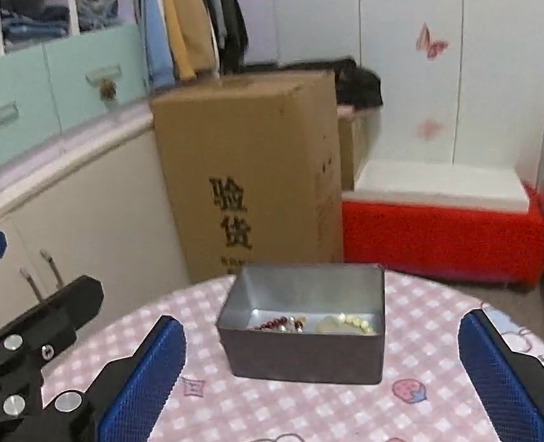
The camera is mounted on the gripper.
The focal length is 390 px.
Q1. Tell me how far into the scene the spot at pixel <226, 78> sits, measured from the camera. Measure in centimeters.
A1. Approximately 122.0 centimeters.

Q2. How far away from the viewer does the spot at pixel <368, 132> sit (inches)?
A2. Maybe 62.0 inches.

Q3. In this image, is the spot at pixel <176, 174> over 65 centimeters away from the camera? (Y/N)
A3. Y

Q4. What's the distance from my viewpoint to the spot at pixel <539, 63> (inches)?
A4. The depth is 45.1 inches.

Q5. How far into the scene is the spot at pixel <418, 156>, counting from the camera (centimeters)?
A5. It's about 154.0 centimeters away.

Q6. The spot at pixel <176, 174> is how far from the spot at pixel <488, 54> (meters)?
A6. ~1.204 meters

